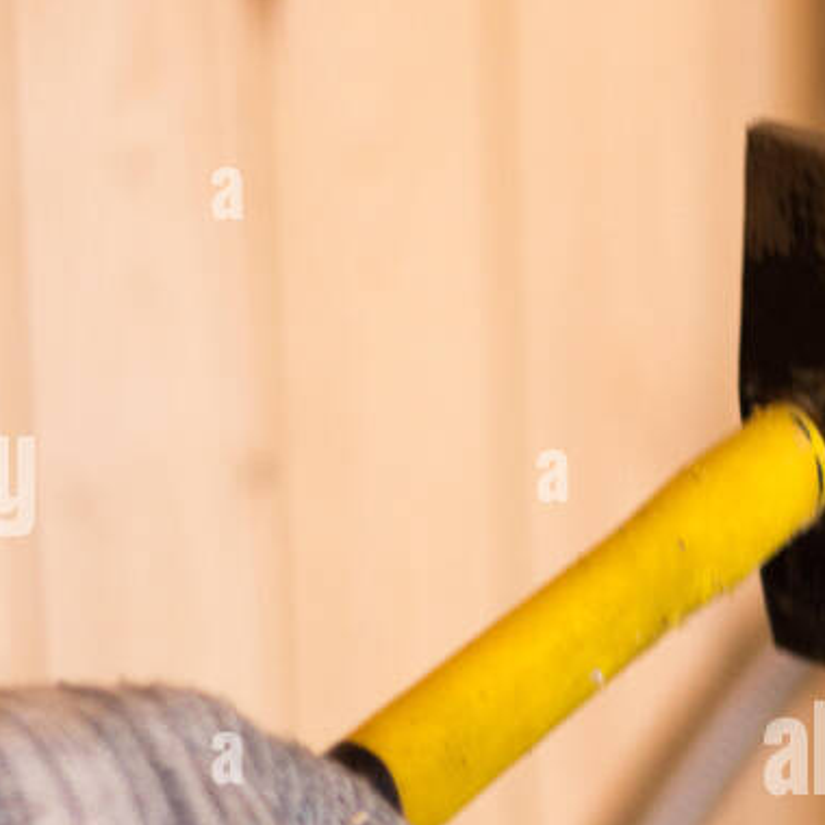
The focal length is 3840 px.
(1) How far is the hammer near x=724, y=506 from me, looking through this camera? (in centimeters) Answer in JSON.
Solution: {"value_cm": 80.9}
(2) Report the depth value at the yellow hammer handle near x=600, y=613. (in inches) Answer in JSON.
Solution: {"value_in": 30.9}
